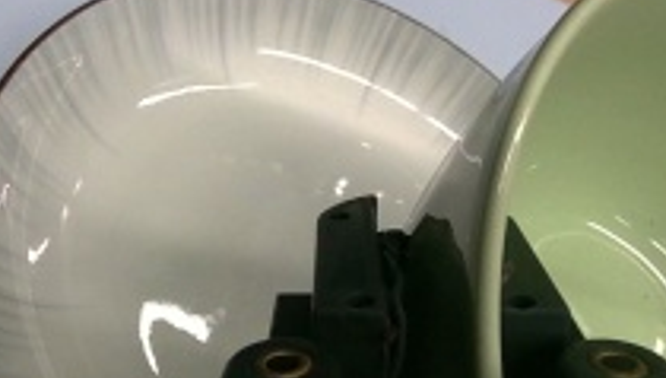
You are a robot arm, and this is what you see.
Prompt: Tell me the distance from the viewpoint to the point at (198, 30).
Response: Around 8.0 inches

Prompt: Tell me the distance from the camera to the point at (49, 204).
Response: Around 6.4 inches

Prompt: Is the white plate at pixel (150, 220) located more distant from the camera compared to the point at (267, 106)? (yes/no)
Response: No

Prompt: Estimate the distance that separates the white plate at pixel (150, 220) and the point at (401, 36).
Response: Around 4.1 inches

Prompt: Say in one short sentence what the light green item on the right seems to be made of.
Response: It seems to be made of glazed ceramic.

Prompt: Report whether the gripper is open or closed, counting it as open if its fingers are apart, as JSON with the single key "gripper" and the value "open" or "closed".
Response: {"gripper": "open"}

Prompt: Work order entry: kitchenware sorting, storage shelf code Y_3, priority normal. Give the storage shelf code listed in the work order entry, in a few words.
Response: Shelf code Y_3

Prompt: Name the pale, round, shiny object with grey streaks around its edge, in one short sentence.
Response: It is a plate.

